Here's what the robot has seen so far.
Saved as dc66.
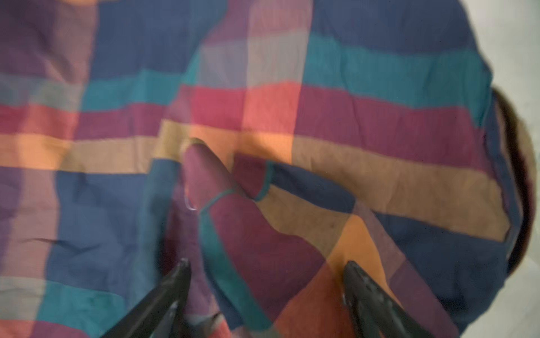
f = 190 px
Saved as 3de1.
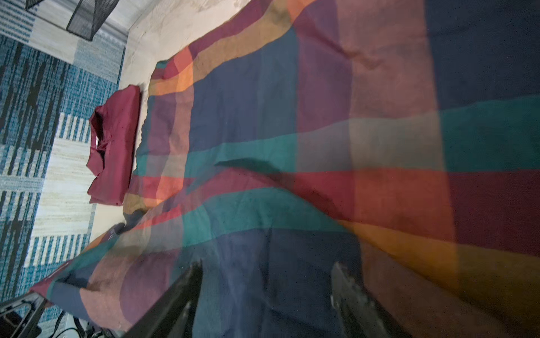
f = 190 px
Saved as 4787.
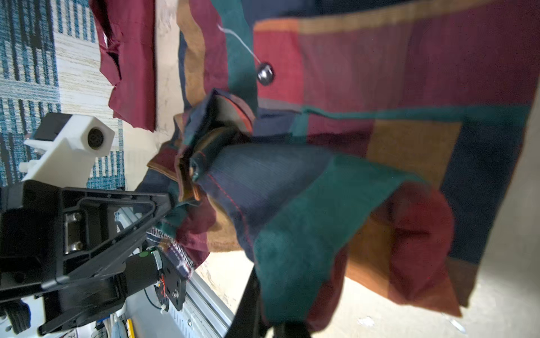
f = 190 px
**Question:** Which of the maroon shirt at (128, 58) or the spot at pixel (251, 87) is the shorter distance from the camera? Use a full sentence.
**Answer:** Looking at the maroon shirt at (128, 58) and the spot at pixel (251, 87), what sits nearer the lens is the spot at pixel (251, 87).

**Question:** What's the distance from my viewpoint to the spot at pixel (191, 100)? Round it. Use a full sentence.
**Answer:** The z-distance from the camera to the spot at pixel (191, 100) is 8 in.

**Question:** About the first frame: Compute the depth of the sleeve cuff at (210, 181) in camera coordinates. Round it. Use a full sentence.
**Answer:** Looking through the camera, the sleeve cuff at (210, 181) is about 4 in away.

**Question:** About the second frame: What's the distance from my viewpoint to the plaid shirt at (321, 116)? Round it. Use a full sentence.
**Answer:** The range from the camera to the plaid shirt at (321, 116) is 6 in.

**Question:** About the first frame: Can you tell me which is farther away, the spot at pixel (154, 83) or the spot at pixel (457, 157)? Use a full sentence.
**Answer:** As for the spot at pixel (154, 83) and the spot at pixel (457, 157), the farther away is the spot at pixel (154, 83).

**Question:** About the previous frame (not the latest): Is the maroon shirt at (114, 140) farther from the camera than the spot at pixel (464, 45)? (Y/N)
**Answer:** Y

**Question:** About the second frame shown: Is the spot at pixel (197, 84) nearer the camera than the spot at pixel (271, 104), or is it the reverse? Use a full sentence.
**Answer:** Depth-wise, of the spot at pixel (197, 84) and the spot at pixel (271, 104), the nearer is the spot at pixel (271, 104).

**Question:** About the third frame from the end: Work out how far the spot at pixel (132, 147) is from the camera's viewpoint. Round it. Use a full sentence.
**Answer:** Along the camera's viewing axis, the spot at pixel (132, 147) is 8 in out.

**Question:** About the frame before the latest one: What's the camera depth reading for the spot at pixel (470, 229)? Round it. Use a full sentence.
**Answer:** Relative to the camera, the spot at pixel (470, 229) sits at a depth of 4 in.

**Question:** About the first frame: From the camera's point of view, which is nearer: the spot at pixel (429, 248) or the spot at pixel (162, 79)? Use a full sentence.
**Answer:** Of the spot at pixel (429, 248) and the spot at pixel (162, 79), the one in front from the camera's view is the spot at pixel (429, 248).

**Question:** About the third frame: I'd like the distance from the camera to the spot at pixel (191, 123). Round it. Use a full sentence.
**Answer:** The distance from the camera to the spot at pixel (191, 123) is 6 in.

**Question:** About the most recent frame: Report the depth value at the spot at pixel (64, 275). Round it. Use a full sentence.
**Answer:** The spot at pixel (64, 275) is at a depth of 5 in.

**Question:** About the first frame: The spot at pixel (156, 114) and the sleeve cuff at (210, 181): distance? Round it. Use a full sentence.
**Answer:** The spot at pixel (156, 114) and the sleeve cuff at (210, 181) are 6 in apart.

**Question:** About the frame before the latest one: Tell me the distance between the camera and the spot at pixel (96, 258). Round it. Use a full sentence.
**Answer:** Judging by eye, the spot at pixel (96, 258) is 10 in from the camera.

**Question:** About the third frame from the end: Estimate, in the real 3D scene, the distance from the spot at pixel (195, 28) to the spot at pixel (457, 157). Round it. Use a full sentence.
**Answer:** The spot at pixel (195, 28) and the spot at pixel (457, 157) are 10 in apart.

